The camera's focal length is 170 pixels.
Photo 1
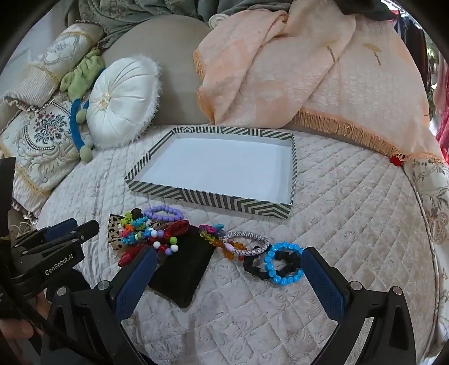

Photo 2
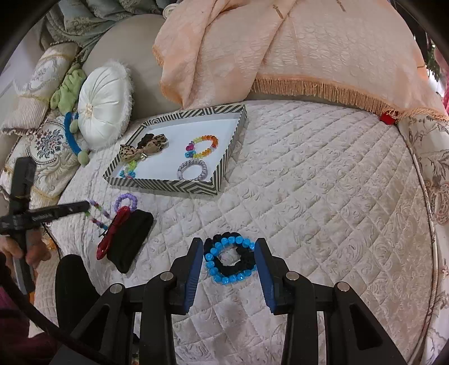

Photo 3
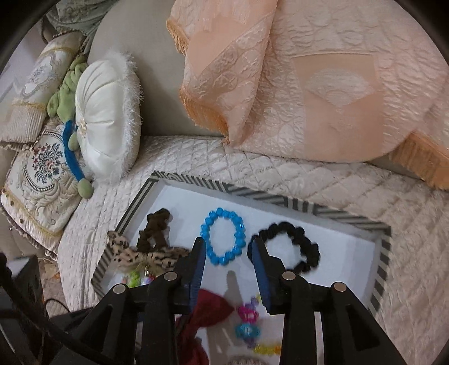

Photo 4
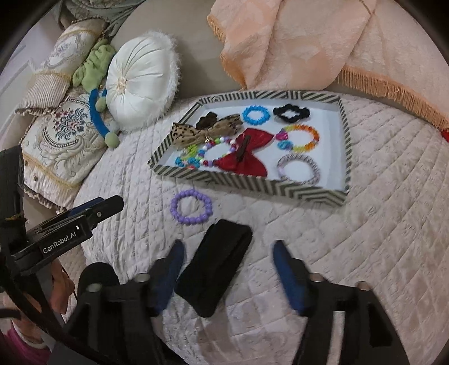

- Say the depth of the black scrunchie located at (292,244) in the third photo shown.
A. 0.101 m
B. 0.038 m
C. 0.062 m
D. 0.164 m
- D. 0.164 m
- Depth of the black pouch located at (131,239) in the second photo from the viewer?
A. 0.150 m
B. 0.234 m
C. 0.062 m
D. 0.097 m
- B. 0.234 m
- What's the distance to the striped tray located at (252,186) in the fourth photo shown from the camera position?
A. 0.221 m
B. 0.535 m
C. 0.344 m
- A. 0.221 m
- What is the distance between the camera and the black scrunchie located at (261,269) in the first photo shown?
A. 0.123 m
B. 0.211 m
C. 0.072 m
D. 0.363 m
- B. 0.211 m
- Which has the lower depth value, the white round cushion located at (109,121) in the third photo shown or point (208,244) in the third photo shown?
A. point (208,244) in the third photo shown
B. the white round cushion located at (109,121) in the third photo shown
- A. point (208,244) in the third photo shown
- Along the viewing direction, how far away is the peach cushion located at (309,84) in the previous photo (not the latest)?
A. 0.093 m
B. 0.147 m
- B. 0.147 m
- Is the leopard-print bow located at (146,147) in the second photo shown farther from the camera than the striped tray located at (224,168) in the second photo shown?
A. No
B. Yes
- B. Yes
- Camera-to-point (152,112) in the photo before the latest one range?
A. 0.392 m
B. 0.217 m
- A. 0.392 m
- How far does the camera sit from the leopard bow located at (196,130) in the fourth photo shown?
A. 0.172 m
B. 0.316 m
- B. 0.316 m
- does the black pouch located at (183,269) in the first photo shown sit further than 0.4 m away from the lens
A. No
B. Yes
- A. No
